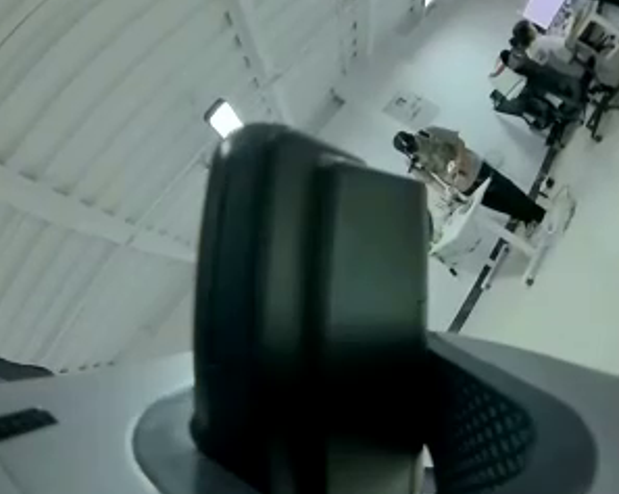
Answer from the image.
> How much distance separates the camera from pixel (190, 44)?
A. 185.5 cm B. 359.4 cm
A.
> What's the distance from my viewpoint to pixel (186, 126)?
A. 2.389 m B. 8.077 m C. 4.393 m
A.
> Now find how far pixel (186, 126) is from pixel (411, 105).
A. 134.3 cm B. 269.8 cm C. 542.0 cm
B.
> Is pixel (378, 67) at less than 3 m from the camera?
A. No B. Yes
A.
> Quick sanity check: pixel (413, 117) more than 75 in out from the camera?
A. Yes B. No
A.
